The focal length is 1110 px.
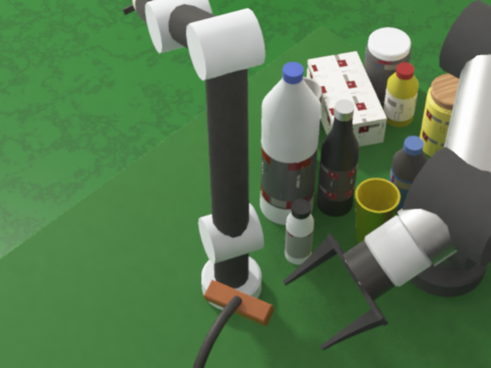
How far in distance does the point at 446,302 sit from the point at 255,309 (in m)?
0.41

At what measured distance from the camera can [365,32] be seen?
3390 millimetres

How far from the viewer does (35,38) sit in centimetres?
337.0

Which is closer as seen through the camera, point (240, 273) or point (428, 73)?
point (240, 273)

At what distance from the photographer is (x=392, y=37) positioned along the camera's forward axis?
1935 millimetres

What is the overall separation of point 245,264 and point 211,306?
3.98 inches

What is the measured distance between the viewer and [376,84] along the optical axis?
196.3cm

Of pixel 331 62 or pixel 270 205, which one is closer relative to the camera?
pixel 270 205

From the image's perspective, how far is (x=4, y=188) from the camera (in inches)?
117.84

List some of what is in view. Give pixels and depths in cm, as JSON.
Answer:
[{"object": "jar", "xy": [385, 57], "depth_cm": 191.2}]

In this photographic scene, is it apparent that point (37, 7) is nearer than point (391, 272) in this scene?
No

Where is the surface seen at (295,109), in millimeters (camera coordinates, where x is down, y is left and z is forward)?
(-110, -74, 1632)

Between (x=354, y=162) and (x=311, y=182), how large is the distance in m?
0.08

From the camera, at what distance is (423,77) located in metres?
3.27

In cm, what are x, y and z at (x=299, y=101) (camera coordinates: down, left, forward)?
(-12.1, -7.9, 162.9)

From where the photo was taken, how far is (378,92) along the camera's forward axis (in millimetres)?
1974

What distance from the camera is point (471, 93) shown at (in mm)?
1369

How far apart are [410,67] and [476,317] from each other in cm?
45.0
